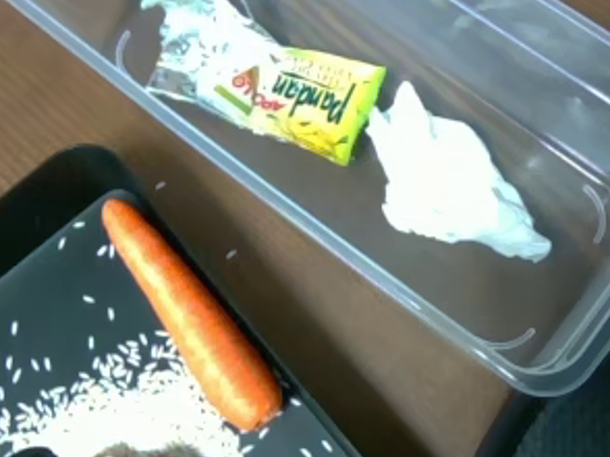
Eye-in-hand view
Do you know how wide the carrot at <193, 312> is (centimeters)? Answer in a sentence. The estimated width of the carrot at <193, 312> is 2.8 cm.
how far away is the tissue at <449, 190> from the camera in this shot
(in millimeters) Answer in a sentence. Seen from the camera, the tissue at <449, 190> lies at a depth of 316 mm.
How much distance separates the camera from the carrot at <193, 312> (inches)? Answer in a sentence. In this image, the depth of the carrot at <193, 312> is roughly 12.5 in.
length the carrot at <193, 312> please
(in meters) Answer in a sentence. From one end to the other, the carrot at <193, 312> is roughly 0.133 m.
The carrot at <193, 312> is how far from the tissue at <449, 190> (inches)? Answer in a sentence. The distance separating the tissue at <449, 190> and the carrot at <193, 312> is roughly 5.2 in.
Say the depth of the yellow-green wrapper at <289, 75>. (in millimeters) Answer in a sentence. The estimated depth of the yellow-green wrapper at <289, 75> from the camera is 351 mm.
